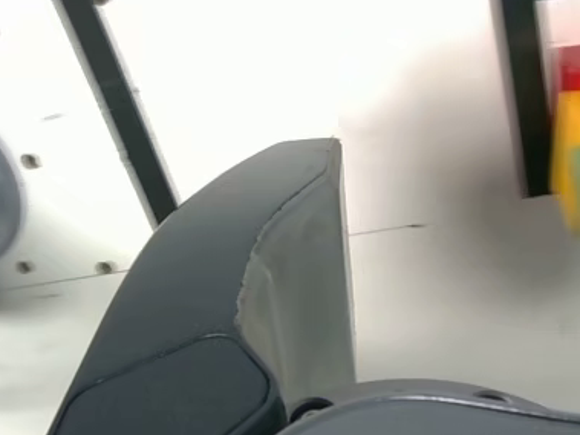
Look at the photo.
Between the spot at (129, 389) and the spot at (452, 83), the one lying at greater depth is the spot at (452, 83).
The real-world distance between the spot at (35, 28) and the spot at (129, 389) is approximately 26.4 cm.
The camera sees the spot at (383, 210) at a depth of 29.5 cm.
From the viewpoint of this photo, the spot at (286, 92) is 27.8 cm away.
